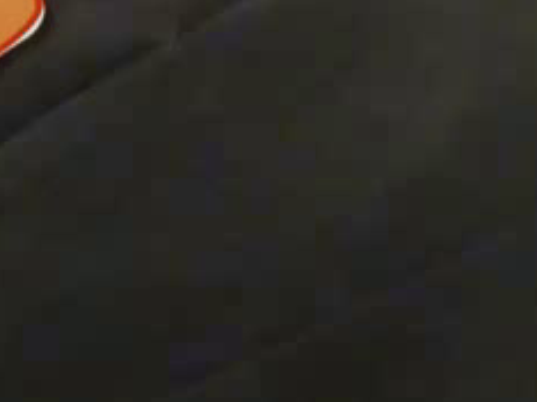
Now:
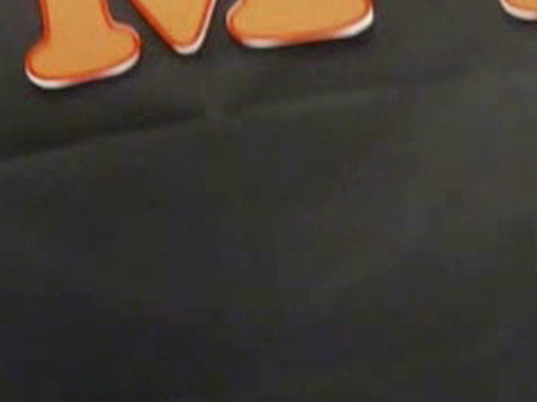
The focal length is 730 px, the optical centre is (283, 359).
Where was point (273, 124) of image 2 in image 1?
[243, 24]
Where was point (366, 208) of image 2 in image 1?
[391, 90]
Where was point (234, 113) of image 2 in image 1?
[191, 30]
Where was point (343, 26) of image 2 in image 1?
out of view
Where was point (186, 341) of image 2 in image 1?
[245, 294]
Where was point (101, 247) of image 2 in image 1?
[106, 225]
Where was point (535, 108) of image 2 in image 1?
out of view
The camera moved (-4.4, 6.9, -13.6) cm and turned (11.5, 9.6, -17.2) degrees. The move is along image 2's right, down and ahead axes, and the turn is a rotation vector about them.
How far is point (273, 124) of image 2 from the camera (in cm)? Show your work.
Same point in image 1: (243, 24)
Lens distortion: too large to triangulate
Depth ≈ 73.3 cm
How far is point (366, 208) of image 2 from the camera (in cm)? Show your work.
Same point in image 1: (391, 90)
Lens distortion: too large to triangulate
Depth ≈ 80.0 cm
